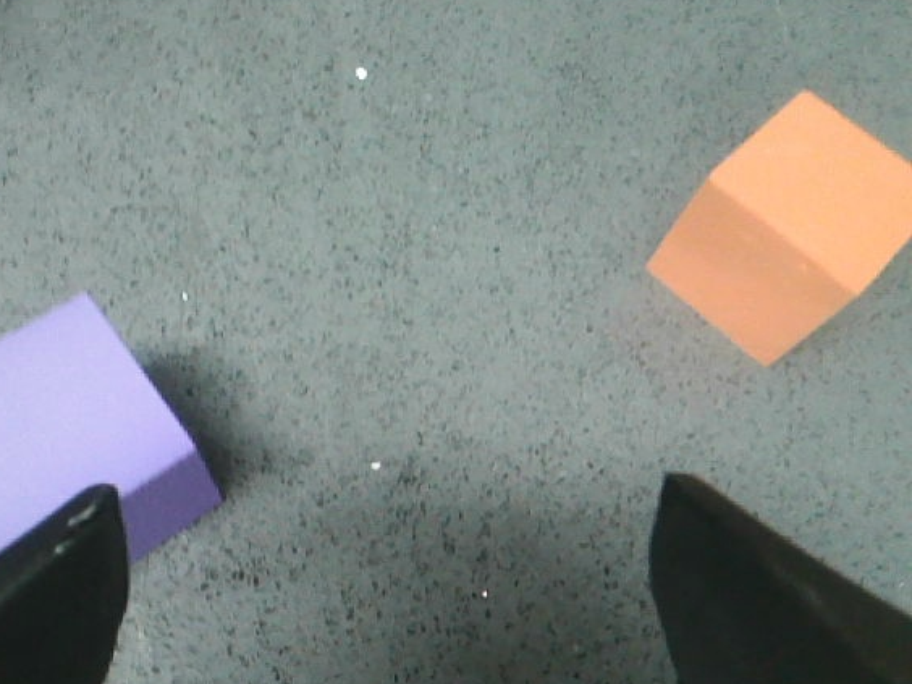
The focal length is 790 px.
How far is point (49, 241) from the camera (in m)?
0.307
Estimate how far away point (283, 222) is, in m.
0.318
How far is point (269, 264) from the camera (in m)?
0.309
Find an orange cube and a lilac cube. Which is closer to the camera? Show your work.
Orange cube: pixel (799, 220), depth ≈ 26.2 cm
Lilac cube: pixel (50, 413), depth ≈ 21.7 cm
Comparison: 21.7 < 26.2
Closer to the camera: lilac cube
